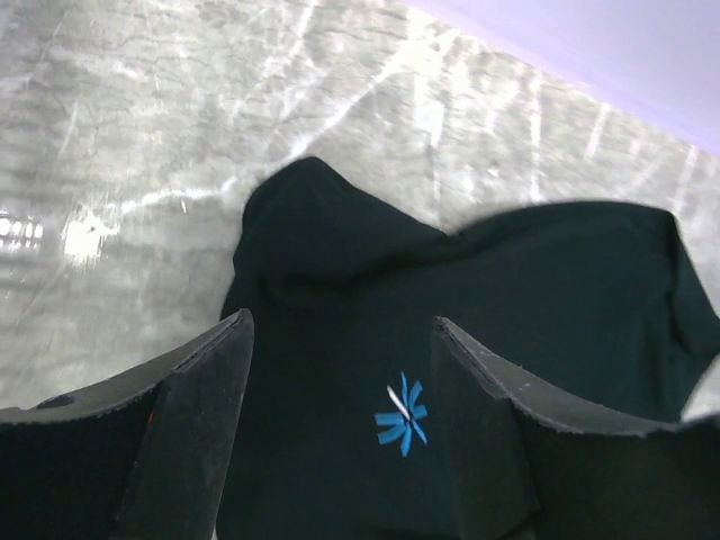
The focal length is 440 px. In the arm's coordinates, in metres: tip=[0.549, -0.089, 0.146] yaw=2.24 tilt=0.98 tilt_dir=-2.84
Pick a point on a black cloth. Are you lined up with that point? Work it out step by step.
Black cloth: pixel (583, 293)
Going straight down, the gripper lands at: (251, 303)
Gap right in the picture ≈ 0.292 m
Gap up in the picture ≈ 0.003 m
Picture right, in the arm's axes = (cos(yaw), sin(yaw)) = (cos(2.24), sin(2.24)) = (-0.620, 0.784)
Picture up, in the arm's axes = (-sin(yaw), cos(yaw)) = (-0.784, -0.620)
Move = gap right × picture right + gap up × picture up = 0.292 × (-0.620, 0.784) + 0.003 × (-0.784, -0.620) = (-0.183, 0.227) m
Target = tip + move = (0.549, -0.089) + (-0.183, 0.227) = (0.366, 0.138) m
Distance to move = √((-0.183)² + 0.227²) = 0.292 m
Lined up (within 0.02 m)? 0.292 ≥ 0.02, so no
